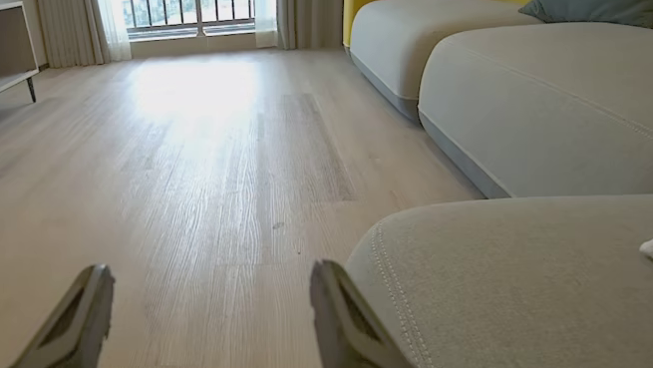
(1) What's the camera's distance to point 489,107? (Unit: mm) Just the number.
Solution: 1229
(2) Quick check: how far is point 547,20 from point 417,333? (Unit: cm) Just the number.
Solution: 157.5
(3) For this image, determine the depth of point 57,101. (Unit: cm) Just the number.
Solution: 236.0
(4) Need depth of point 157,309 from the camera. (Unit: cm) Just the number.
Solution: 88.5
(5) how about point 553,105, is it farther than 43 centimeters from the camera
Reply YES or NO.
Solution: YES.
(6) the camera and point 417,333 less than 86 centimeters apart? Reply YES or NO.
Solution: YES.
